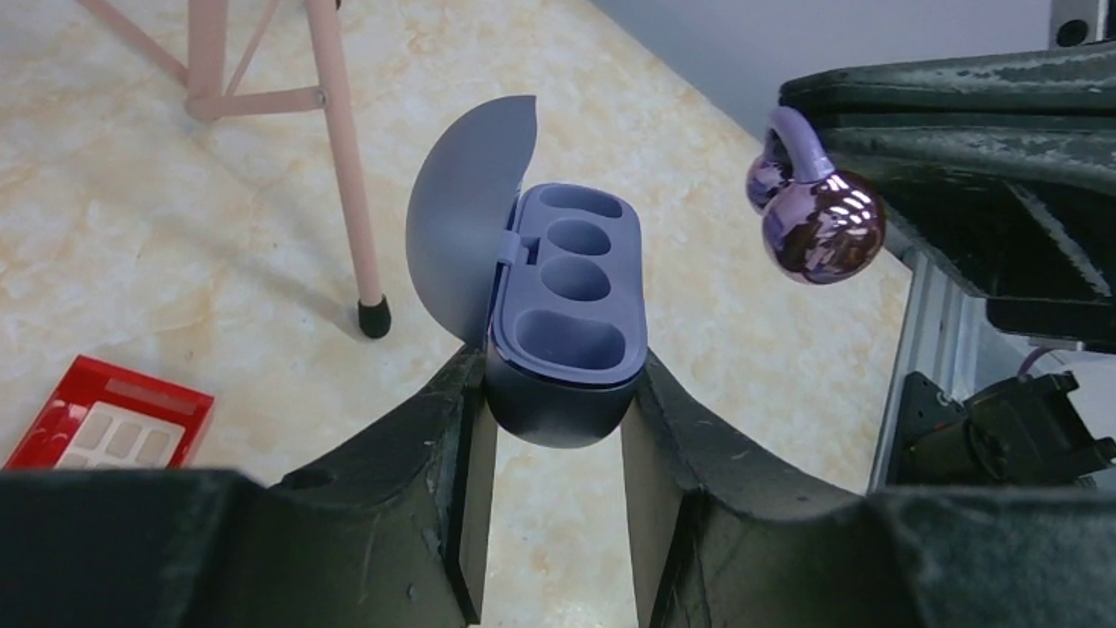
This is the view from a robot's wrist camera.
> If a lid made to fit the lavender-grey charging case seen at 520,259 were put over the pinkish-purple earbud seen at 821,212, would it be too small?
no
> Cropping away the half of the image without the pinkish-purple earbud seen at 821,212, which half would be kept, right or left?
right
> If the pinkish-purple earbud seen at 821,212 and the lavender-grey charging case seen at 520,259 were moved into a crowded drawer, which would need the smaller clear patch, the lavender-grey charging case seen at 520,259 or the pinkish-purple earbud seen at 821,212?
the pinkish-purple earbud
